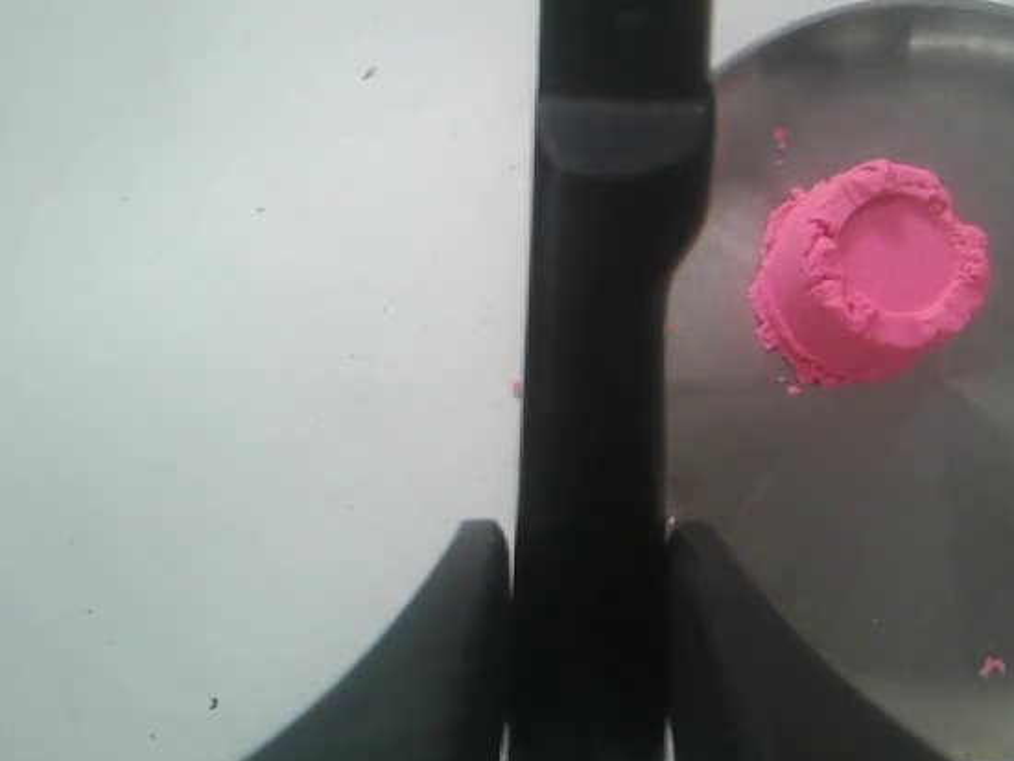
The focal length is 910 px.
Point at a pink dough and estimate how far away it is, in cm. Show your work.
Position in the image: (871, 277)
Endpoints: (764, 343), (952, 209)
Apparent size = √((952 − 764)² + (343 − 209)²) = 231 px
Physical size ≈ 7.9 cm
Depth = focal length × physical size ÷ apparent size = 910 × 7.9 ÷ 231 = 31.1 cm
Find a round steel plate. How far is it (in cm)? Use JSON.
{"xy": [898, 511], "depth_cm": 33.1}
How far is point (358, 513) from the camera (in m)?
0.320
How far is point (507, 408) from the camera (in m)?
0.333
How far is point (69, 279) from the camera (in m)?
0.330
